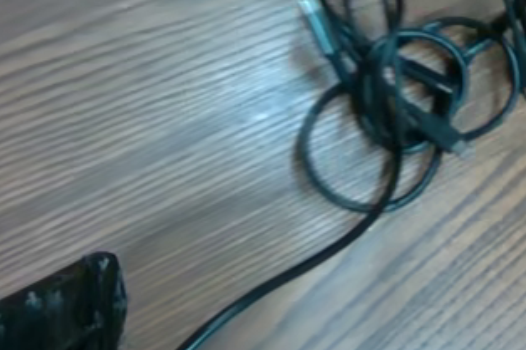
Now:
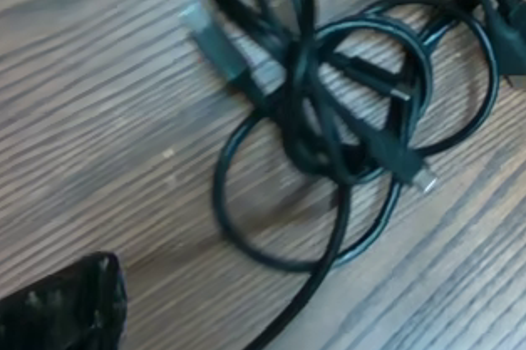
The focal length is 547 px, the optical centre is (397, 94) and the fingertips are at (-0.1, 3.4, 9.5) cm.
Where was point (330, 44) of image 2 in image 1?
[395, 46]
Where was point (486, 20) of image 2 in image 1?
[513, 39]
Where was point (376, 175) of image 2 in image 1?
[421, 147]
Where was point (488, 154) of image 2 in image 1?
[506, 151]
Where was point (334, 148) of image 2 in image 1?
[396, 118]
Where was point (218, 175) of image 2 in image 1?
[302, 134]
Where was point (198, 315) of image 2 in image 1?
[267, 249]
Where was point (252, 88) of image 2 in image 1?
[340, 66]
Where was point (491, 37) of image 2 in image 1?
[517, 53]
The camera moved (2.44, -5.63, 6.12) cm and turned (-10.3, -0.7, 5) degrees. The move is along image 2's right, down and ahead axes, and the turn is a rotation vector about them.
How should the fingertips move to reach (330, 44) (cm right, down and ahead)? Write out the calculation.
In image 1: (395, 46)
Lens distortion: small
Corrected for the turn = (395, 46) rotated by (10.3, 0.7, -5) degrees = (393, -56)
Parallax in y = -56 - 44 = -100 px
Pixels from centre = -56 - 94 = -150 px
Depth = (focal length * move down - pixels from centre * move ahead) / parallax = (547 * (-5.63) - (-150) * 6.12) / (-100) = (-3079.61 - (-918)) / (-100) = -2161.61 / (-100) = 21.6 cm
Right of the camera = (x - centre x) * depth / focal length = (330 - 397) * 21.6 / 547 = -2.6 cm
Down from the camera = (y - centre y) * depth / focal length = (44 - 94) * 21.6 / 547 = -2.0 cm
From the fingertips = (right, down, depth) - fingertips = (-2.6, -2.0, 21.6) - (-0.1, 3.4, 9.5) = (-2.5, -5.4, 12.1) cm
Between the fingers? no
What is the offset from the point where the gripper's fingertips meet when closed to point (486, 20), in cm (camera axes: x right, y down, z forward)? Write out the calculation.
In image 1: (513, 39)
Lens distortion: small
Corrected for the turn = (513, 39) rotated by (10.3, 0.7, -5) degrees = (515, -74)
Parallax in y = -74 - 20 = -94 px
Pixels from centre = -74 - 94 = -168 px
Depth = (focal length * move down - pixels from centre * move ahead) / parallax = (547 * (-5.63) - (-168) * 6.12) / (-94) = (-3079.61 - (-1028.16)) / (-94) = -2051.45 / (-94) = 21.8 cm
Right of the camera = (x - centre x) * depth / focal length = (486 - 397) * 21.8 / 547 = 3.5 cm
Down from the camera = (y - centre y) * depth / focal length = (20 - 94) * 21.8 / 547 = -2.9 cm
From the fingertips = (right, down, depth) - fingertips = (3.5, -2.9, 21.8) - (-0.1, 3.4, 9.5) = (3.6, -6.3, 12.3) cm
Between the fingers? no
